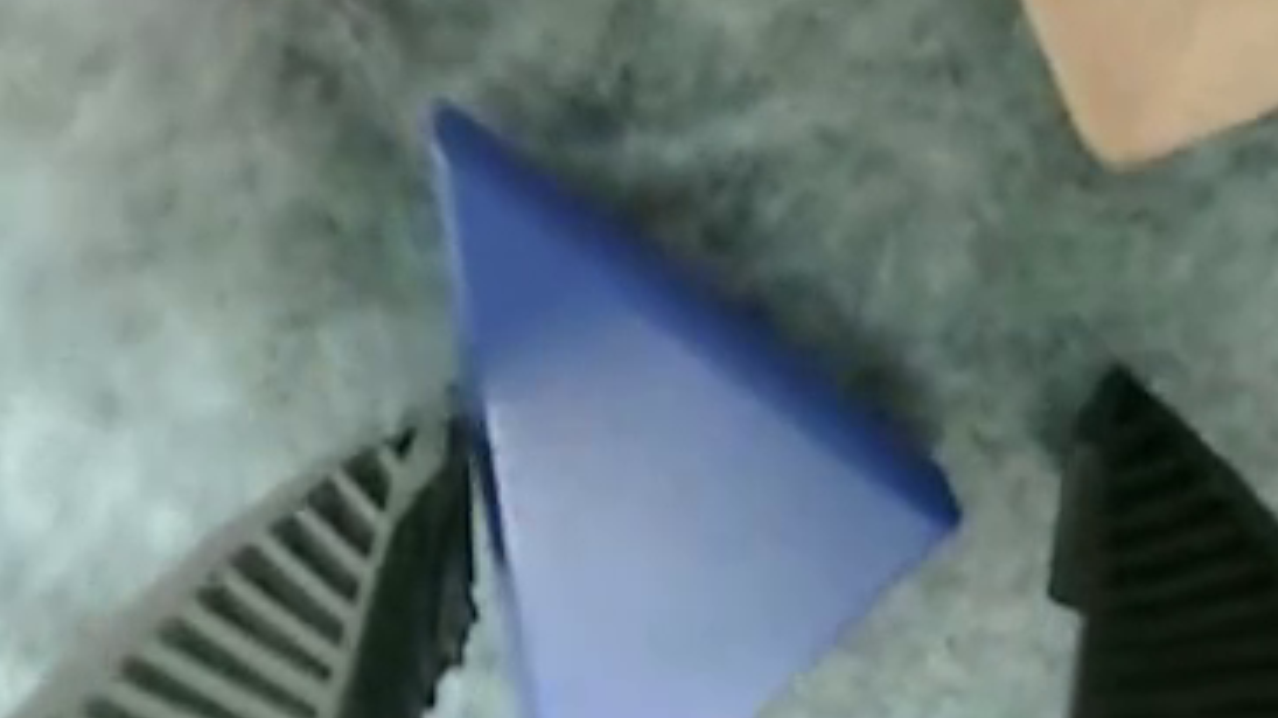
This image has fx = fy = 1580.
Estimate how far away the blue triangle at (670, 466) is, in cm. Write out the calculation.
True size ≈ 3.1 cm
Edge pixels: (488, 498), (898, 427)
Apparent size = √((898 − 488)² + (498 − 427)²) = 416 px
Distance = focal length × true size / apparent size = 1580 × 3.1 / 416 = 11.8 cm
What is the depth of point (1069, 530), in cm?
10.5
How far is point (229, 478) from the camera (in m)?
0.124
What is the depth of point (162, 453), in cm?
12.4
